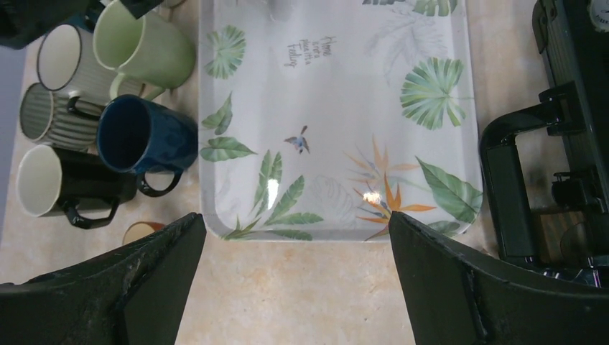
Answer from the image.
<question>To keep the navy mug at (133, 141) in the shot while discarding one half, left or right, which half goes?</question>
<answer>Right.</answer>
<question>If the left and right halves of the photo were swapped, would the white mug at (70, 71) end up in the right half?</question>
<answer>Yes.</answer>
<question>Swinging the camera right or left: which one points it more at the navy mug at (133, 141)?</question>
<answer>Left.</answer>
<question>Reading the picture downward from its upper edge, which comes last, the white mug at (70, 71) or the navy mug at (133, 141)?</question>
<answer>The navy mug.</answer>
